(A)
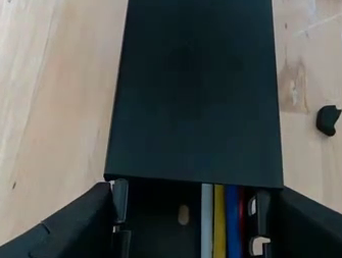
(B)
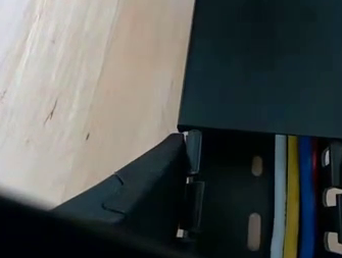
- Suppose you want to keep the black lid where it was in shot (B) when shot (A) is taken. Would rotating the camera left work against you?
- No.
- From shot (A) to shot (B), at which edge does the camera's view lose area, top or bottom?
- Top.
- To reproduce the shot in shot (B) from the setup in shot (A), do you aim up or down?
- Down.
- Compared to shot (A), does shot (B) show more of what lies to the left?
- Yes.
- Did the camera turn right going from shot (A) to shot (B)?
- No.
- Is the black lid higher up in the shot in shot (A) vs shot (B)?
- No.
